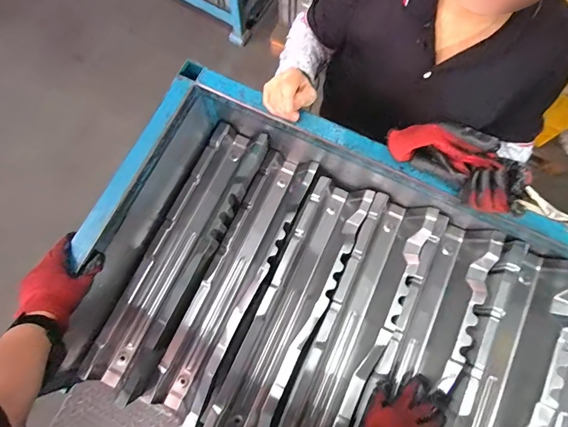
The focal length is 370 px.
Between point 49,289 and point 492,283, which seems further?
point 492,283

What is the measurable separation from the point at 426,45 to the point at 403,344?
1.821 feet

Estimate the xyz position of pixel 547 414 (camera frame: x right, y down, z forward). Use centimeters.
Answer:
(43.5, 33.3, 60.7)

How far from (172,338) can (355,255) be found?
42.7 cm

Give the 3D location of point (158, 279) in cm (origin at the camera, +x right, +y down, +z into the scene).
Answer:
(-27.5, 14.5, 80.4)

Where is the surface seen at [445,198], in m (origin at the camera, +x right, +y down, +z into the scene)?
(0.283, -0.026, 0.642)

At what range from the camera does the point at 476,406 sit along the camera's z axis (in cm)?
66.8

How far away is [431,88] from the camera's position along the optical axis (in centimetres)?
67.2

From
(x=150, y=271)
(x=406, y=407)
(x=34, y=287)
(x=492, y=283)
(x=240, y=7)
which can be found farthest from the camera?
(x=240, y=7)

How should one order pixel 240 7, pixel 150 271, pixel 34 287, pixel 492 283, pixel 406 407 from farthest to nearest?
1. pixel 240 7
2. pixel 150 271
3. pixel 492 283
4. pixel 406 407
5. pixel 34 287

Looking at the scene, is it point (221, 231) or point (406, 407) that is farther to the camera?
point (221, 231)

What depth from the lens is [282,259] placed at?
2.622 feet

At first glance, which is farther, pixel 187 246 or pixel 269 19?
pixel 269 19

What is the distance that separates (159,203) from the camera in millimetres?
782

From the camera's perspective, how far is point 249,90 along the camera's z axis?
0.694 metres

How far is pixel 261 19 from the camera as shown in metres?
2.169

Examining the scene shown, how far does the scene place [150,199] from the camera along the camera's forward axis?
731 millimetres

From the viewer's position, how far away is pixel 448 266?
2.547ft

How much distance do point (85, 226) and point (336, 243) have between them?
0.504 metres

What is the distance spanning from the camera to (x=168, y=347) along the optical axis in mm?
782

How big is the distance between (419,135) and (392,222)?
0.936ft

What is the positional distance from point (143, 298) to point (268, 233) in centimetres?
30.8

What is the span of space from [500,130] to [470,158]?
0.227 meters
